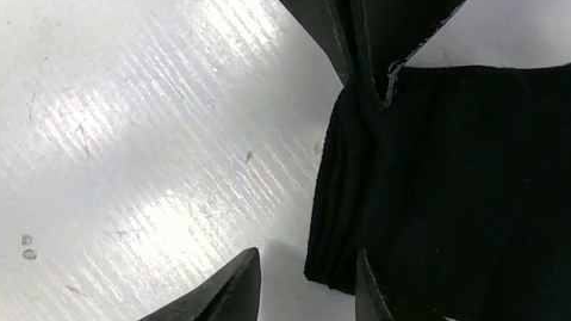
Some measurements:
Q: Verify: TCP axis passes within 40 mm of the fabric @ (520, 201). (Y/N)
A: N
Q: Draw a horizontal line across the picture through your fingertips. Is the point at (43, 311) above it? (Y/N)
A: N
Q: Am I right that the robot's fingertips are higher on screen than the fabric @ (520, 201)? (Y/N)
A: N
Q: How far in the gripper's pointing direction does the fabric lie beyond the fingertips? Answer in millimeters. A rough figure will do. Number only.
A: 22
